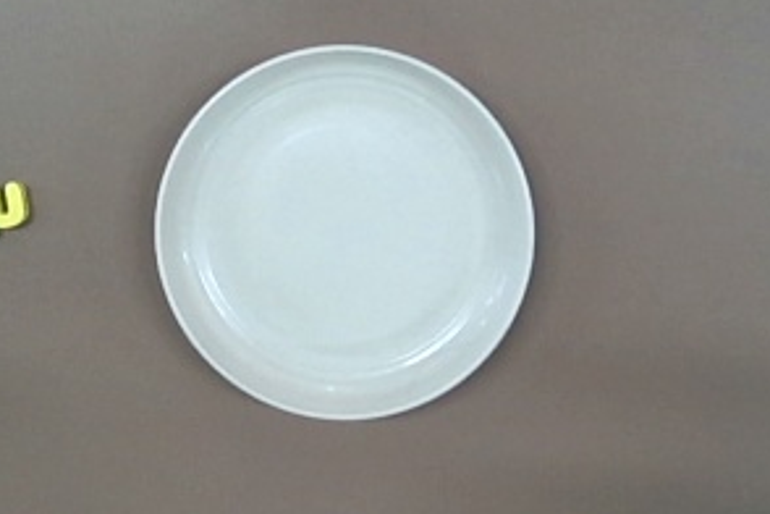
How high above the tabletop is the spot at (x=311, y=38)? 0 mm.
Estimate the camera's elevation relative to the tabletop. 552 mm.
